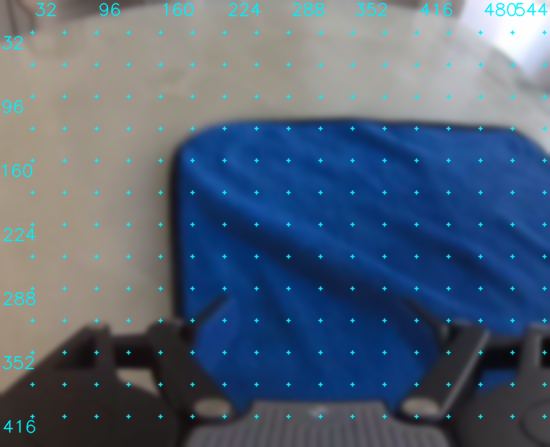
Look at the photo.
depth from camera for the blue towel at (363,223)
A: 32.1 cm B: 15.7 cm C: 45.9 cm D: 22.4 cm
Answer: D
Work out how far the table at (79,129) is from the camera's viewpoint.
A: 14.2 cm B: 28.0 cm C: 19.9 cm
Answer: B
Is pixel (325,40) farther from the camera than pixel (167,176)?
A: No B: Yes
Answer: B
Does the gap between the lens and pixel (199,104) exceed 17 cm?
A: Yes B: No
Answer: A
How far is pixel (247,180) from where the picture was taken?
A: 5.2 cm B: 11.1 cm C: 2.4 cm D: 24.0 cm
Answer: D
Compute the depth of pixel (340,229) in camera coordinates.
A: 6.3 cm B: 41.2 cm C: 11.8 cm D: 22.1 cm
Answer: D
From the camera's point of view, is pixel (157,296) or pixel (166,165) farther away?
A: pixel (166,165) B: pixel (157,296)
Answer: A
